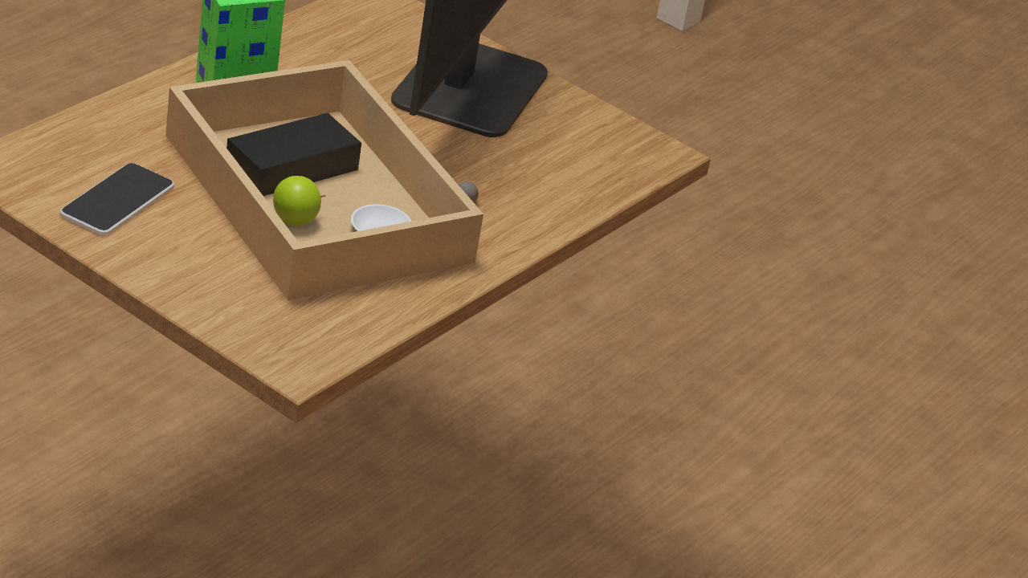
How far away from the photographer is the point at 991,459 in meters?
4.193

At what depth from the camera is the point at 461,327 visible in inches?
168.32

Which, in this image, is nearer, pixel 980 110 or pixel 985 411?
pixel 985 411

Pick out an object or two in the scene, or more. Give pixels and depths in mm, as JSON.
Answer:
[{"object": "phone", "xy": [116, 199], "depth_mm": 3030}, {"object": "box", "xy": [296, 152], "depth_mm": 3108}]

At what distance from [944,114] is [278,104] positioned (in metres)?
2.285

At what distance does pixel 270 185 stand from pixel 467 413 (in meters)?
1.074

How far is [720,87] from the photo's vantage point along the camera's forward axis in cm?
509.9

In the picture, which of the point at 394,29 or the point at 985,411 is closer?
the point at 394,29

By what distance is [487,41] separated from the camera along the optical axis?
3508mm

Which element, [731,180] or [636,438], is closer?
[636,438]

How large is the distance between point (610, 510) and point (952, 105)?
1658 millimetres

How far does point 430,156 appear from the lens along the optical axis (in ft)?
10.155

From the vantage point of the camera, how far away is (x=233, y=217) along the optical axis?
3028 mm

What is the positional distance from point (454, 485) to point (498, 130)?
82.8cm

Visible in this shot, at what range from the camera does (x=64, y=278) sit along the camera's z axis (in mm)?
4218

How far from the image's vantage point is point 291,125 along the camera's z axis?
10.359 feet

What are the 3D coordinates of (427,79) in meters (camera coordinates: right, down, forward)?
(-0.112, -0.271, 3.137)

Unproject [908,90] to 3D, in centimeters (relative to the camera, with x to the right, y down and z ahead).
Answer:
(84.9, -42.8, 521.2)
